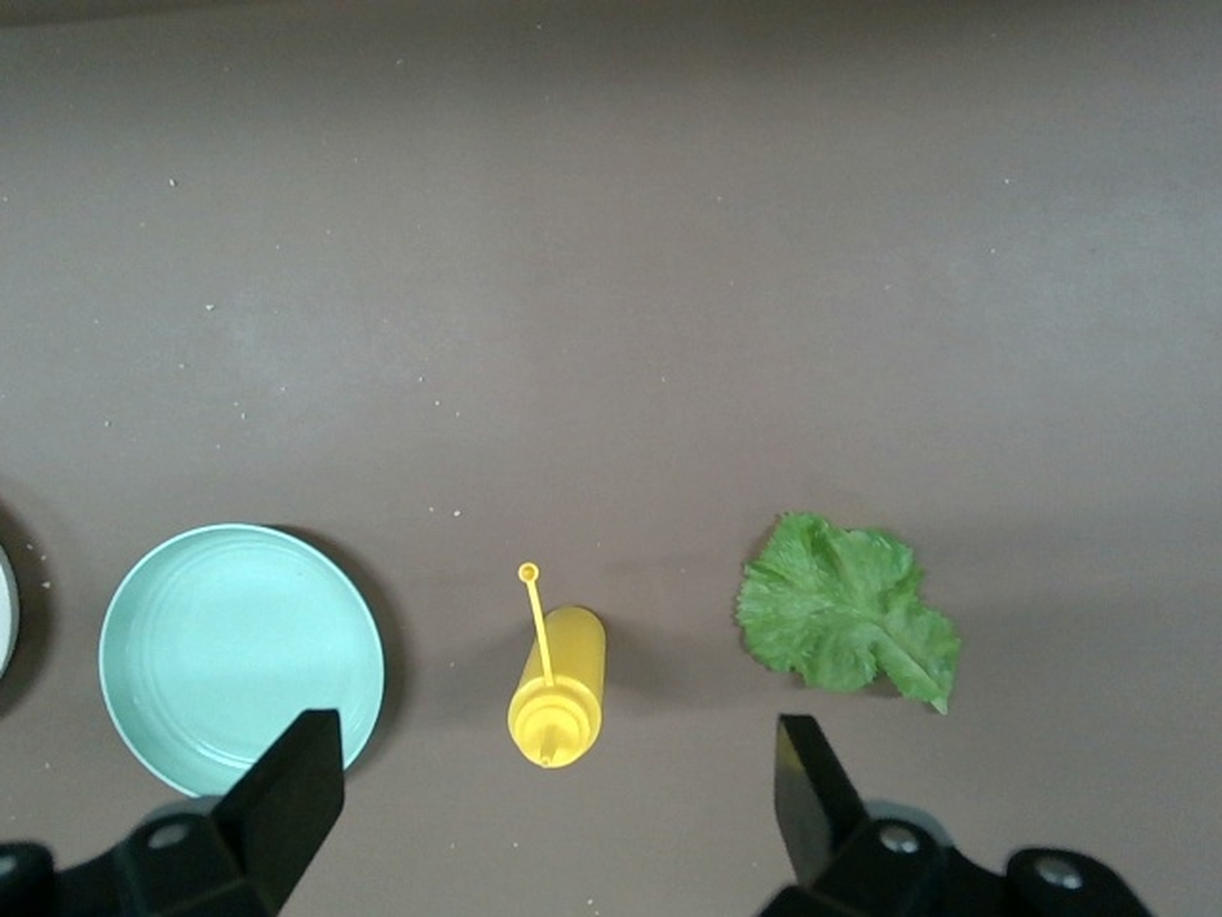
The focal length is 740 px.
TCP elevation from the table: 34.5 cm
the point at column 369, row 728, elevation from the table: 2.4 cm
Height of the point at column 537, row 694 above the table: 14.4 cm
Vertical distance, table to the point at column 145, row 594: 1.6 cm
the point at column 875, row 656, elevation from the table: 1.8 cm
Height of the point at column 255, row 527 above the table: 2.6 cm
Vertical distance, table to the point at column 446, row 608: 0.0 cm
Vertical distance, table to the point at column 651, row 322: 0.0 cm
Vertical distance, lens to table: 50.4 cm
